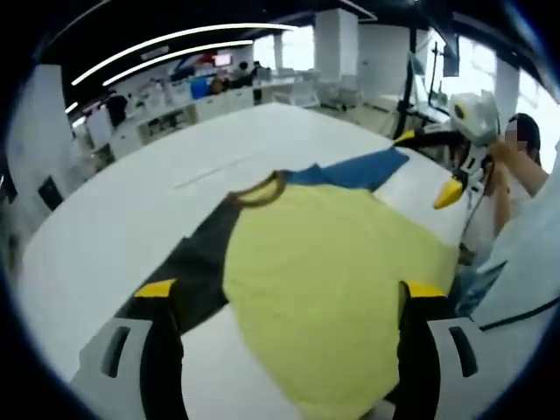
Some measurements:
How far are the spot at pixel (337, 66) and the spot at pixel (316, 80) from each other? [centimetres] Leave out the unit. 194.1
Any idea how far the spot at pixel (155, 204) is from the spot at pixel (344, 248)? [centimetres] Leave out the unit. 45.1
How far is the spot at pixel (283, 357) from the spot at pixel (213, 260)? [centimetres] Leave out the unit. 18.3
